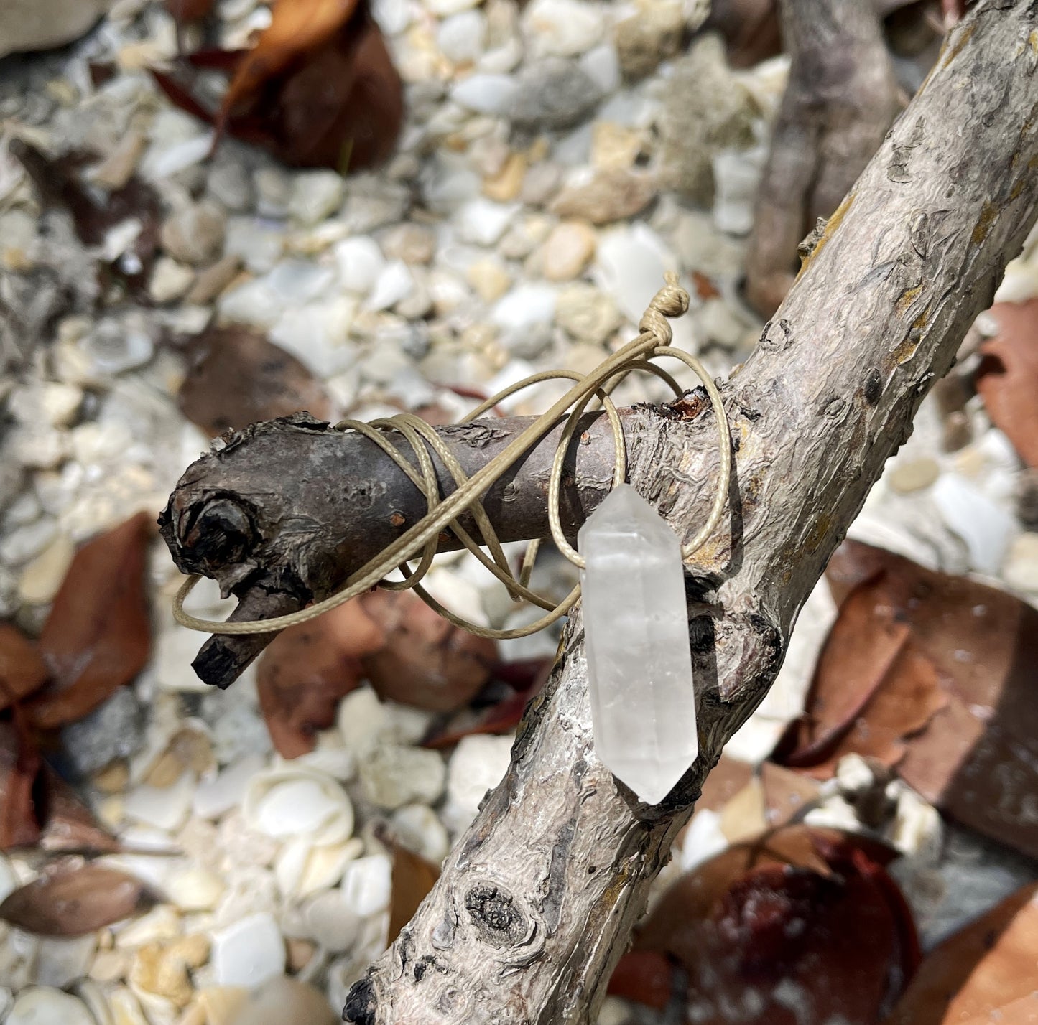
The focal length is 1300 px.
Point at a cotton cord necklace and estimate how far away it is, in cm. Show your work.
Location: (497, 468)
Opposite edges: (198, 630), (701, 364)
Span in the image = sqrt((701 - 198)^2 + (630 - 364)^2) = 569 px
Physical span ≈ 6.4 cm
Distance from the camera = focal length * physical span / span in the image = 1300 * 6.4 / 569 = 14.6 cm
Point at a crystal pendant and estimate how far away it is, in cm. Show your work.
Location: (637, 643)
Opposite edges: (622, 484), (653, 802)
Span in the image = sqrt((653 - 622)^2 + (802 - 484)^2) = 320 px
Physical span ≈ 3.2 cm
Distance from the camera = focal length * physical span / span in the image = 1300 * 3.2 / 320 = 13.0 cm
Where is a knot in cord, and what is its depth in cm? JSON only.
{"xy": [664, 310], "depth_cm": 15.7}
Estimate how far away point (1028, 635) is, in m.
0.223
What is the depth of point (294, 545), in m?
0.141
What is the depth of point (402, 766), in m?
0.234
